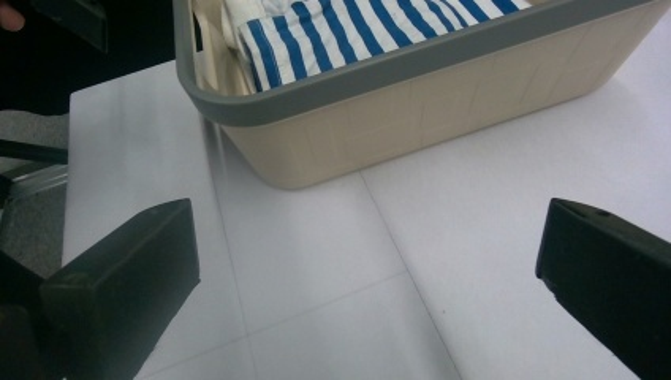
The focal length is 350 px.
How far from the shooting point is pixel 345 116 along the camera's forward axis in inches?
6.64

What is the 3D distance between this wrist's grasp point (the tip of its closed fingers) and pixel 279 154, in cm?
8.2

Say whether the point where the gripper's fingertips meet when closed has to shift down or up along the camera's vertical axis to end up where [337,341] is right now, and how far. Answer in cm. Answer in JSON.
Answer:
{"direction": "down", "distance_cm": 7.0}

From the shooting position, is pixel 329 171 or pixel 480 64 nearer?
pixel 480 64

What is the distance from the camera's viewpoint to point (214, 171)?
237 mm

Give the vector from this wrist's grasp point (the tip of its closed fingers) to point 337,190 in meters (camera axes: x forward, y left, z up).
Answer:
(0.104, 0.007, 0.006)

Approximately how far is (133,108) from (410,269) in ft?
0.824

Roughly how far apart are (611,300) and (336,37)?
22.4cm

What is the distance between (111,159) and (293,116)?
18.3 centimetres

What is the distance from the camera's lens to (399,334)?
0.171m

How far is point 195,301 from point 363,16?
0.727ft

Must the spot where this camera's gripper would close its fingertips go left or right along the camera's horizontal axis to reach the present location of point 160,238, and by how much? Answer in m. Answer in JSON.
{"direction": "left", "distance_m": 0.045}

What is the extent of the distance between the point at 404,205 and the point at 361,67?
0.093 metres

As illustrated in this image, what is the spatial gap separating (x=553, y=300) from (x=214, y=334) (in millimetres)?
175

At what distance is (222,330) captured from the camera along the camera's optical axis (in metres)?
0.184

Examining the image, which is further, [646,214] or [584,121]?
[584,121]

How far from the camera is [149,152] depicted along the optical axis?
10.02 inches

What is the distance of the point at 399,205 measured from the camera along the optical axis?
0.206m

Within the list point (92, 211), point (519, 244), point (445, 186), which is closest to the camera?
point (519, 244)

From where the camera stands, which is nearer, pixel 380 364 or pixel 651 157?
pixel 380 364

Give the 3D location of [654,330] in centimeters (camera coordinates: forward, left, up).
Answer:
(6.2, -5.8, -2.5)

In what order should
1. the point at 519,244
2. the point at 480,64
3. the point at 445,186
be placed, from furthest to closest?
the point at 445,186, the point at 519,244, the point at 480,64

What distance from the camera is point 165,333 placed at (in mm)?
188

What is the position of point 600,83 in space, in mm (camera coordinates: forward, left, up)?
(214, -167, 67)

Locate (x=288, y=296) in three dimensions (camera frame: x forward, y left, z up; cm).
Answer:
(18.8, 2.5, -5.9)

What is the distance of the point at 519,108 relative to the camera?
0.212 meters

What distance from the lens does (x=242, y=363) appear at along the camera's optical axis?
17.5 cm
